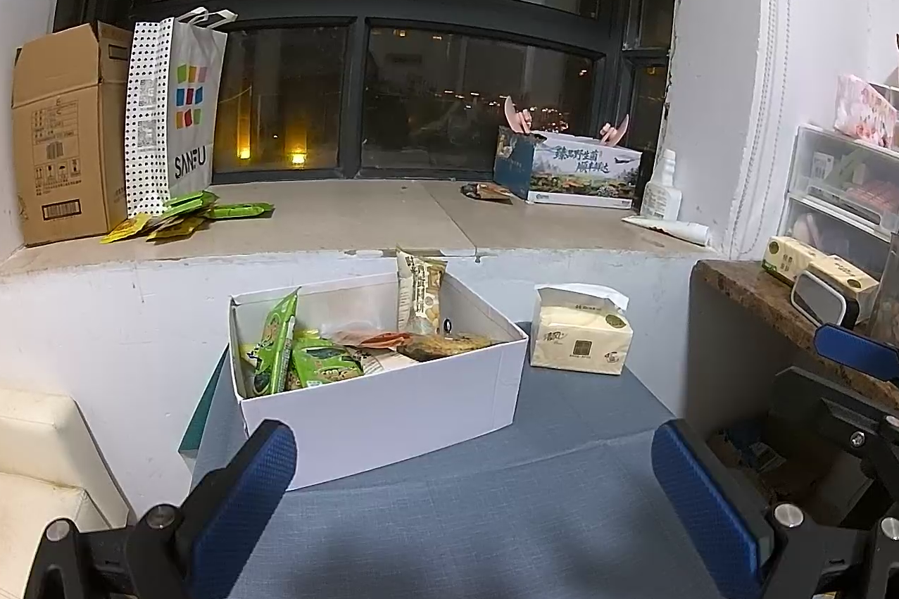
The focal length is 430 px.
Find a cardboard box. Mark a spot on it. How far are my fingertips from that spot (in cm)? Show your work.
Where the fingertips would meet: pixel (476, 410), depth ≈ 13.1 cm
Cardboard box: pixel (545, 167), depth ≈ 93.9 cm
Ahead = object depth − fingertip depth = 93.9 − 13.1 = 80.8 cm
Right of the fingertips ≈ 15.5 cm
Down from the fingertips ≈ -32.8 cm
Total distance = √(ahead² + right² + down²) = √(80.8² + 15.5² + (-32.8)²) = 88.6 cm
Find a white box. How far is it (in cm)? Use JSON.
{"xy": [369, 421], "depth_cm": 37.0}
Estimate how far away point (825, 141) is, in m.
0.681
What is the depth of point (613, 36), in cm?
104.4
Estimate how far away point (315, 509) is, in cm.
34.4
